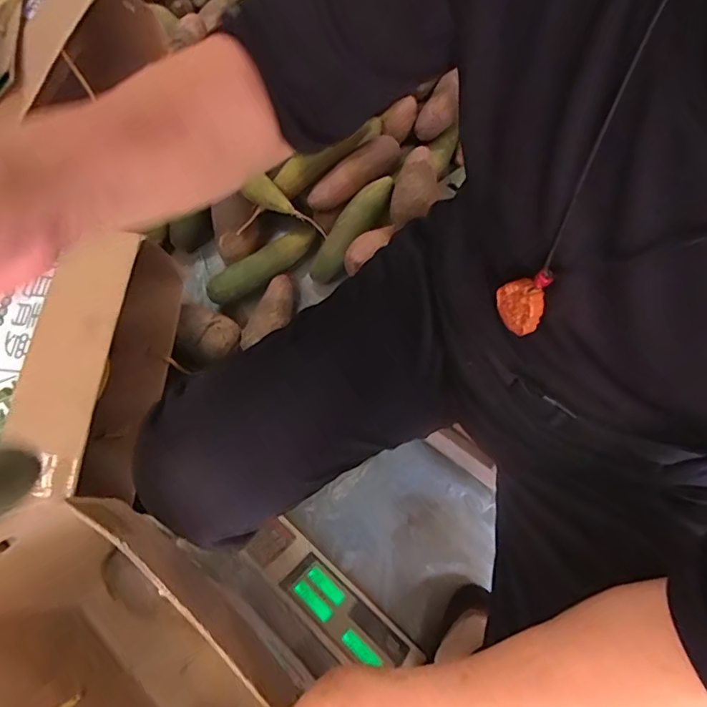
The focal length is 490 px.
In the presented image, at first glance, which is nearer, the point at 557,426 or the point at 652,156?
the point at 652,156

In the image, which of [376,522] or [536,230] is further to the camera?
[376,522]

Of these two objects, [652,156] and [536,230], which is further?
[536,230]

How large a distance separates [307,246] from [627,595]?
27.66 inches

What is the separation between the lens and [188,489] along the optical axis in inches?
12.94

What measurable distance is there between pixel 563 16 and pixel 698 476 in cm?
34.0

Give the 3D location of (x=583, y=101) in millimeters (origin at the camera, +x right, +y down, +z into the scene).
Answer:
(99, -109, 211)

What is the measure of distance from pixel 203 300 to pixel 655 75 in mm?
789

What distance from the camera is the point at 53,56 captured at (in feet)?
2.20

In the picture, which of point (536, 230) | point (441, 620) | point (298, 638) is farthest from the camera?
point (441, 620)

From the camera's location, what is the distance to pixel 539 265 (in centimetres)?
28.1

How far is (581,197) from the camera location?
0.763 ft

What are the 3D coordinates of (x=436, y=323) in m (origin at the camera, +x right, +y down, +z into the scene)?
(0.070, -0.025, 0.408)

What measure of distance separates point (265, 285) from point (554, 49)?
677 mm

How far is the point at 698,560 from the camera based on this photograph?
0.865 feet

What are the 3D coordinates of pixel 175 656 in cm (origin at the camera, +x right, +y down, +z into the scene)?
(-20.3, 34.5, 55.7)

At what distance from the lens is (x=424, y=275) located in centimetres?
41.3

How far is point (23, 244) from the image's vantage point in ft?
0.59

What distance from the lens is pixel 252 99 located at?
0.28m

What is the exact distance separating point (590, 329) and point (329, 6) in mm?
230

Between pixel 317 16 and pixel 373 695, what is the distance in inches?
15.11

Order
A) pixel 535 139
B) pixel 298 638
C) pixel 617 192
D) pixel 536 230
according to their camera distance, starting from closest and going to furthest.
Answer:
pixel 617 192
pixel 535 139
pixel 536 230
pixel 298 638

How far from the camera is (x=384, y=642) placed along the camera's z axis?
61.9 cm
